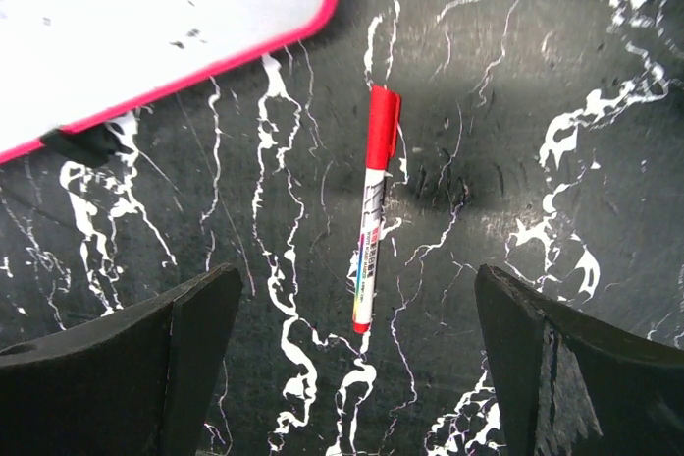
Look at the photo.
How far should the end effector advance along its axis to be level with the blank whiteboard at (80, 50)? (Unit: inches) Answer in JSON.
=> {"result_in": 3.6}
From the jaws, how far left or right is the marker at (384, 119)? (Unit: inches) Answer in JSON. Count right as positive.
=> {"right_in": 0.5}
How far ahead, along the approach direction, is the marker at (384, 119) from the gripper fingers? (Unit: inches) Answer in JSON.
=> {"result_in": 3.7}
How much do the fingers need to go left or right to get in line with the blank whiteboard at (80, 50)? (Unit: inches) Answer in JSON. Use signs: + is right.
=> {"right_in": -4.6}
